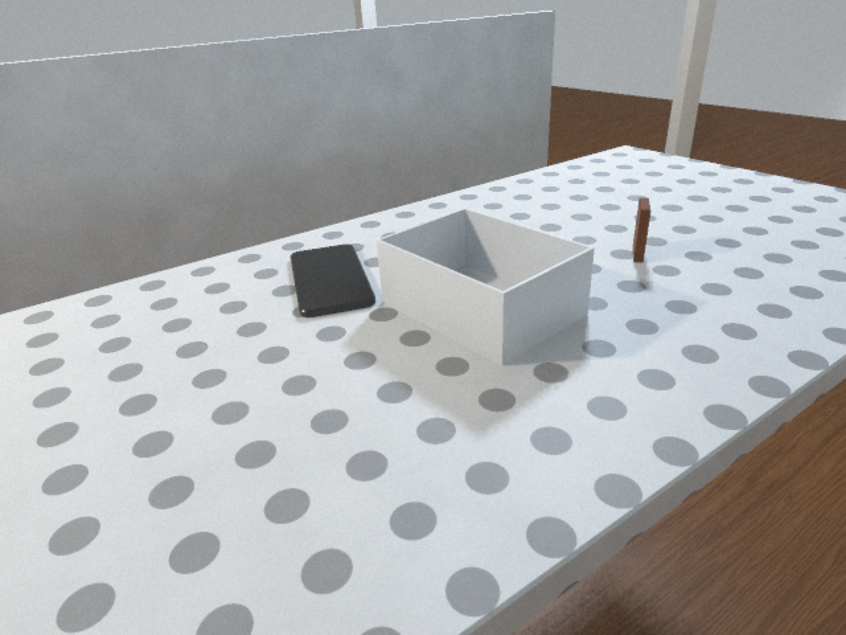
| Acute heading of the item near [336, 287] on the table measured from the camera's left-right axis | 75° |
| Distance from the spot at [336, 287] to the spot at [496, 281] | 16.4 cm |
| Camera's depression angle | 30° |
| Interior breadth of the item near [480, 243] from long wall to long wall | 11.1 cm |
